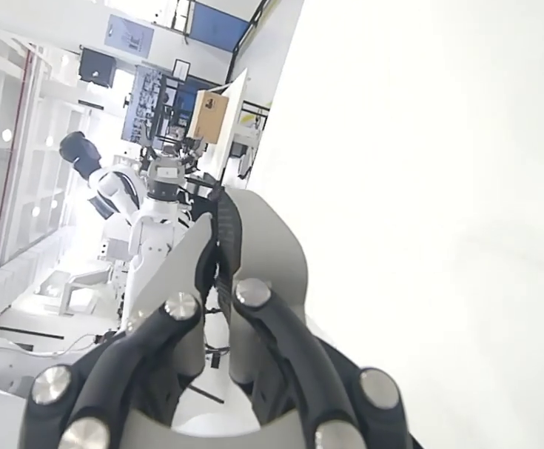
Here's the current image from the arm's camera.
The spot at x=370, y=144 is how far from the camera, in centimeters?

It's roughly 39.0 centimeters from the lens.

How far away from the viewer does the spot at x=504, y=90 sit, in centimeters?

25.5 centimeters from the camera.

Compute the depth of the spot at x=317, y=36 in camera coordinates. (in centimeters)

63.7 centimeters.

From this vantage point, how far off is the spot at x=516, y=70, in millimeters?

251 millimeters from the camera.

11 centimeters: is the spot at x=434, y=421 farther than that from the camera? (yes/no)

Yes.

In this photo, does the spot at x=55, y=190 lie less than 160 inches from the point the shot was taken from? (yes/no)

No.

